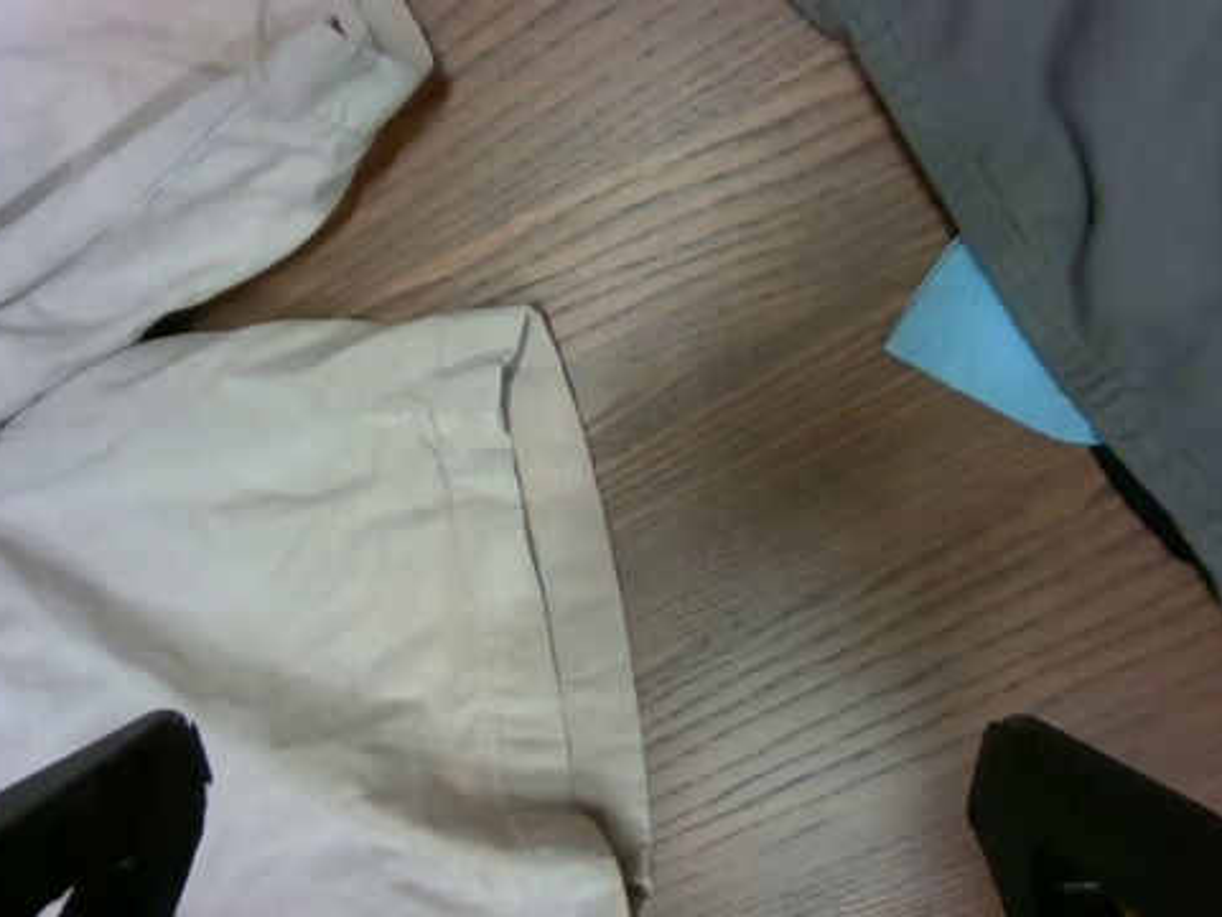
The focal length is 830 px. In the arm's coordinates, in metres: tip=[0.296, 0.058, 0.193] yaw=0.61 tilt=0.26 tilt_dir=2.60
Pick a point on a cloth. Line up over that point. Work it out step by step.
Cloth: at (253, 526)
Going straight down, the gripper lands at: (654, 446)
Error right in the picture ≈ -0.155 m
Error up in the picture ≈ -0.035 m
Picture right, in the arm's axes = (cos(yaw), sin(yaw)) = (cos(0.61), sin(0.61)) = (0.820, 0.573)
Picture up, in the arm's axes = (-sin(yaw), cos(yaw)) = (-0.573, 0.820)
Move = error right × picture right + error up × picture up = -0.155 × (0.820, 0.573) + (-0.035) × (-0.573, 0.820) = (-0.107, -0.118) m
New position = tip + move = (0.296, 0.058) + (-0.107, -0.118) = (0.189, -0.060) m
Length of the move = √((-0.107)² + (-0.118)²) = 0.159 m
Lined up to begin with (within 0.02 m)? 0.159 ≥ 0.02, so no
